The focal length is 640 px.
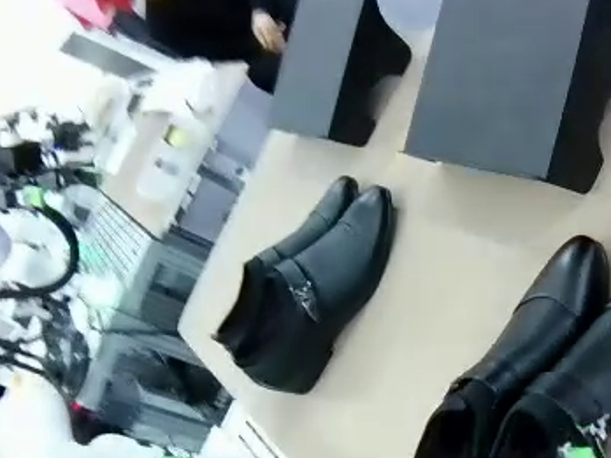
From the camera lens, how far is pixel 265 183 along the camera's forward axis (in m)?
1.087

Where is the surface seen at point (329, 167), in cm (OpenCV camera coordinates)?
(3.4, -9.1, 93.4)

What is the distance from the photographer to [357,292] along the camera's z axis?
2.352 ft

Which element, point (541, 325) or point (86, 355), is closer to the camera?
point (541, 325)

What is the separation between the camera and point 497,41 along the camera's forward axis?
0.584m

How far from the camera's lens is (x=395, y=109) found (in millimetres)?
857

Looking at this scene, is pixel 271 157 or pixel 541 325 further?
pixel 271 157

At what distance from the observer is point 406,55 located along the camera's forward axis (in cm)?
87.7

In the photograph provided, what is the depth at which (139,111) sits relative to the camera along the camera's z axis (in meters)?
2.843

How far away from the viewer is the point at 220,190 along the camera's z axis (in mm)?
2028

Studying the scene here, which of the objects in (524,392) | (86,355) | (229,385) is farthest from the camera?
(86,355)

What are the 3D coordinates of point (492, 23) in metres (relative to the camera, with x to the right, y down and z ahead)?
(0.183, -0.209, 0.595)

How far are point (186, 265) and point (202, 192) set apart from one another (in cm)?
27.4

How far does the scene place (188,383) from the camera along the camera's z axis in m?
2.400

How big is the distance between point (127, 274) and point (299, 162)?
4.085 feet

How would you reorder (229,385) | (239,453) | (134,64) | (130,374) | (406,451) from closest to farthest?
(406,451), (229,385), (239,453), (130,374), (134,64)

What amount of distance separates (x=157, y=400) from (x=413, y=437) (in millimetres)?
1911

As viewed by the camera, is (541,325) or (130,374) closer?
(541,325)

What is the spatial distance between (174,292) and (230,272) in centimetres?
112.2

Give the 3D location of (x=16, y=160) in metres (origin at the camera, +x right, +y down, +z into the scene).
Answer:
(-0.412, -0.105, 0.841)

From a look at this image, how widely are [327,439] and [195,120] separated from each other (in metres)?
1.545

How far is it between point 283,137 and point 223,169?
0.941 metres

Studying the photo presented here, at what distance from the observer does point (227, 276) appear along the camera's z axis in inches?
41.60
